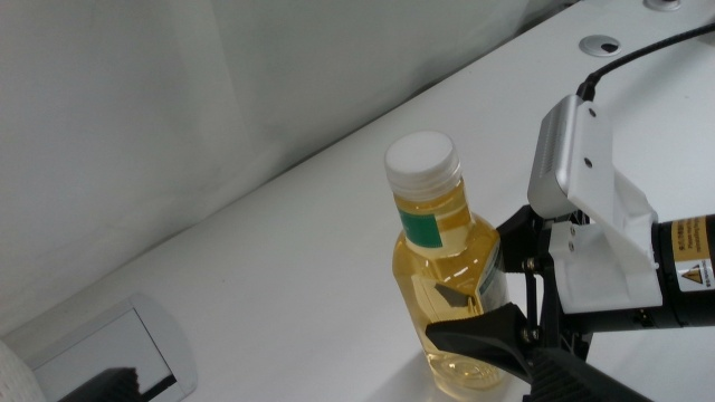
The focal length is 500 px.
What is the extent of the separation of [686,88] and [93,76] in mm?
551

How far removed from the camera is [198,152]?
17.88 inches

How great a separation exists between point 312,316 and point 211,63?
9.10 inches

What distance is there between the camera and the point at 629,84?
54.3cm

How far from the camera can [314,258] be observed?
0.49 m

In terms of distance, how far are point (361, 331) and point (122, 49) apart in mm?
284

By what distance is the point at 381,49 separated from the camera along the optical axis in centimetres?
54.1

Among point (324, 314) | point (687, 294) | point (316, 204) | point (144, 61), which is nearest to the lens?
point (687, 294)

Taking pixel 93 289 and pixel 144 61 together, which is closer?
pixel 144 61

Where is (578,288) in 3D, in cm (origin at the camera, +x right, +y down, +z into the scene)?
(10.5, 4.1, 24.9)

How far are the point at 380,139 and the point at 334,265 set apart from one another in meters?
0.17

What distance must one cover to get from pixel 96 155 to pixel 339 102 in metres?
0.25

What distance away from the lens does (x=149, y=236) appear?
1.536 feet

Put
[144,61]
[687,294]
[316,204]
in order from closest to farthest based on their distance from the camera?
[687,294] < [144,61] < [316,204]

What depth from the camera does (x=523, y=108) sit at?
1.809ft

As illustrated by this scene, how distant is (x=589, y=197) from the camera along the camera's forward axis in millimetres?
214

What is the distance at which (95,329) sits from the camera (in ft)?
1.52

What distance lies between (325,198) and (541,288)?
25.7cm

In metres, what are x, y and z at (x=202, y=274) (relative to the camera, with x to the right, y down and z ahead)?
(-0.157, 0.067, 0.497)

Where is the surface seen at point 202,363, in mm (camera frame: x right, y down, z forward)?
(-138, 135, 436)

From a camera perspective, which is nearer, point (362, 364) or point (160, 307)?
point (362, 364)

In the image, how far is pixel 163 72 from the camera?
389 mm

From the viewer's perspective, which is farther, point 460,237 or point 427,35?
point 427,35
